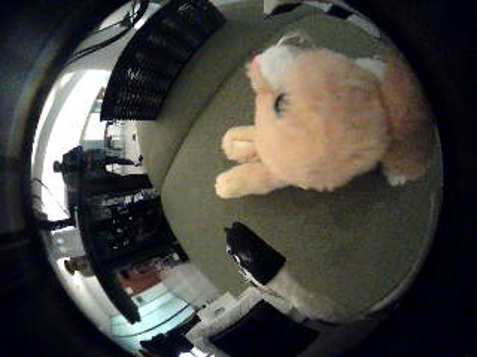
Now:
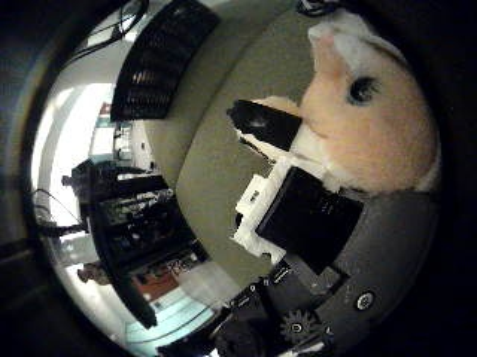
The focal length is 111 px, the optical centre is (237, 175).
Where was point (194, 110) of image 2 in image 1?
[184, 117]
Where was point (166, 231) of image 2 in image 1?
[149, 229]
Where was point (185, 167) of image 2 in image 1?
[171, 172]
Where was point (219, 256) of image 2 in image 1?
[200, 258]
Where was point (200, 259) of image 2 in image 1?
[182, 259]
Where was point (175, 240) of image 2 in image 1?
[158, 239]
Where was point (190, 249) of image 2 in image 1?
[172, 249]
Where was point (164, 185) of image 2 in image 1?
[150, 185]
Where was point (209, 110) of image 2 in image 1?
[198, 121]
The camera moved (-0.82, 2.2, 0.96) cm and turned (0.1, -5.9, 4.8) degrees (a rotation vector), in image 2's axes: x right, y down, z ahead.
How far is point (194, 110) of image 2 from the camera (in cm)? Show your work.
Same point in image 1: (184, 117)
Lens distortion: too large to triangulate
Depth by eye ~ 19.0 cm
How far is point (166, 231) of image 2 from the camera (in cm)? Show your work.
Same point in image 1: (149, 229)
Lens distortion: too large to triangulate
Depth by eye ~ 52.0 cm
